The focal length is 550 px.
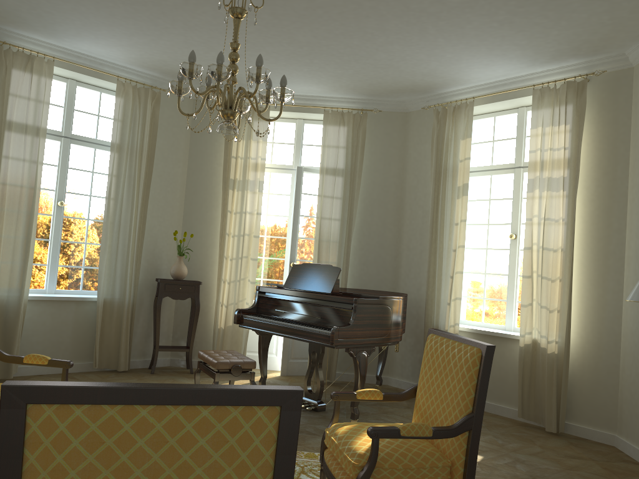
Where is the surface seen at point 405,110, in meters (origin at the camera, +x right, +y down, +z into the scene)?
(1.11, -1.67, 7.14)

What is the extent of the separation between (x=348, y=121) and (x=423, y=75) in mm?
1252

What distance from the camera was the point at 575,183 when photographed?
534cm

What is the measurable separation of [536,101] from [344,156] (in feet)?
7.72

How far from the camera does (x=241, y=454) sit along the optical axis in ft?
4.36

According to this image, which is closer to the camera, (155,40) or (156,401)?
(156,401)

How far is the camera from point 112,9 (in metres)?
5.05

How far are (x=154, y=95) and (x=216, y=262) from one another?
2.19m

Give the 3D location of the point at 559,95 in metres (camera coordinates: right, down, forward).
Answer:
(2.37, -1.42, 5.48)

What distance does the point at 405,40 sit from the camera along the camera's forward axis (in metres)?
5.24

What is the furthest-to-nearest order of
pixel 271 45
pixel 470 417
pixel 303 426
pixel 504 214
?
pixel 504 214
pixel 271 45
pixel 303 426
pixel 470 417

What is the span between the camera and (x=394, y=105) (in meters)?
7.11

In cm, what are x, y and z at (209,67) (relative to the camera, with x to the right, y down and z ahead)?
(-58, -91, 293)

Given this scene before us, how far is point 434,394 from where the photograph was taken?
9.60 feet

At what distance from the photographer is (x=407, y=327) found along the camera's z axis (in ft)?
22.4

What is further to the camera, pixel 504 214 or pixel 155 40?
pixel 504 214

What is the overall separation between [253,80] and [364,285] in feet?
14.3

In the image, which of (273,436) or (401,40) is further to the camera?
(401,40)

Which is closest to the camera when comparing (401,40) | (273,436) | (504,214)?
(273,436)

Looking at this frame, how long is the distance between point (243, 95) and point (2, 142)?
362 cm

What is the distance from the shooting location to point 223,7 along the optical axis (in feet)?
15.9

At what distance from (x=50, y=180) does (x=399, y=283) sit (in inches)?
171

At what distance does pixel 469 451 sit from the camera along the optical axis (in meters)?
2.57
